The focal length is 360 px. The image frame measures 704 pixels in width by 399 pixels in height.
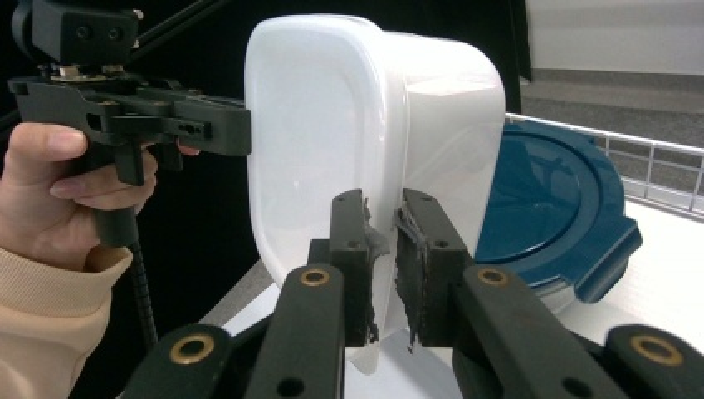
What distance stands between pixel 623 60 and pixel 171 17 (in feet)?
6.006

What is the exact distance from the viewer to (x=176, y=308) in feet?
3.975

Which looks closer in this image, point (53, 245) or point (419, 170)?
point (419, 170)

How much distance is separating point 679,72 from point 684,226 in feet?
5.866

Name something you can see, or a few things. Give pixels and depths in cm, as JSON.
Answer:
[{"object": "container", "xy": [332, 142], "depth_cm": 13.8}, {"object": "dark blue lid", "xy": [548, 216], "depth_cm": 20.7}]

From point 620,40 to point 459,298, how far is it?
2023 mm

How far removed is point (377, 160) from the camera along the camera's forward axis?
0.327 feet

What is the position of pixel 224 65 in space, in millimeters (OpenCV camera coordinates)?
(-364, -391, 1042)

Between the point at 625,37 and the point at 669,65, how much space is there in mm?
210

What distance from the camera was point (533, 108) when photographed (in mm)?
1739

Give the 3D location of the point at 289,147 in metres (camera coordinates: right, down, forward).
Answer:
(-0.029, -0.025, 0.170)

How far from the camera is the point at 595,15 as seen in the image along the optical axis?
61.90 inches

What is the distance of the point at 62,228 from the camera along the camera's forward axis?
235mm

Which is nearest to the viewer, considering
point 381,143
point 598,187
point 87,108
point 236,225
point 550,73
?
point 381,143

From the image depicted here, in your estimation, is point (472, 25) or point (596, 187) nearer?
point (596, 187)

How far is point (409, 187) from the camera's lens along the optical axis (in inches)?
4.51

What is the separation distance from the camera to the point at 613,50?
1.610 metres

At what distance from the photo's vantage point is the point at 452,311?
76 millimetres
